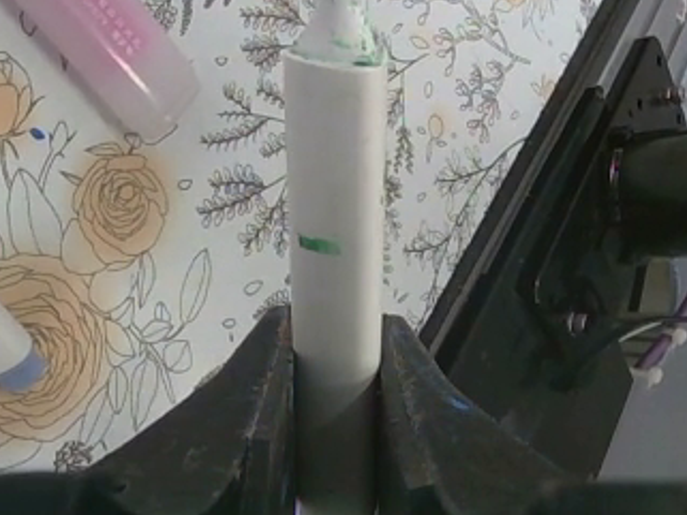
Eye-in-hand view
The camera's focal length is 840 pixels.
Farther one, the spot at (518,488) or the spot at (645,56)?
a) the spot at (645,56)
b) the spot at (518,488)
a) the spot at (645,56)
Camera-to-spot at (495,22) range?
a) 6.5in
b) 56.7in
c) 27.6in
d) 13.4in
d) 13.4in
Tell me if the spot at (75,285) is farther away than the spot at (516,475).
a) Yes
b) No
a) Yes
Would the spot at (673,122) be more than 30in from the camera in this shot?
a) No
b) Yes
a) No
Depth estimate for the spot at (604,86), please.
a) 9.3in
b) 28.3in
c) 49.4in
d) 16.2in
d) 16.2in
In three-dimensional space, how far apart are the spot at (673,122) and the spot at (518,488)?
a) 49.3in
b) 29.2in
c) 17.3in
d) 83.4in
c) 17.3in
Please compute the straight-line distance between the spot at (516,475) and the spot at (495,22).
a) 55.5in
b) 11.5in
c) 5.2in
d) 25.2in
b) 11.5in
